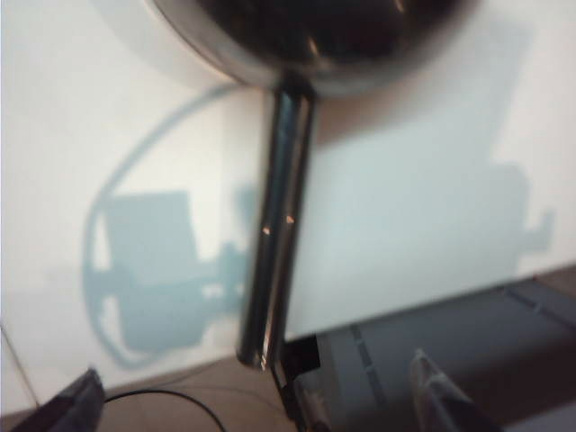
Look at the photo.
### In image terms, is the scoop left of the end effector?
nope

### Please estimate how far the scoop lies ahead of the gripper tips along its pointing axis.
around 5.6 cm

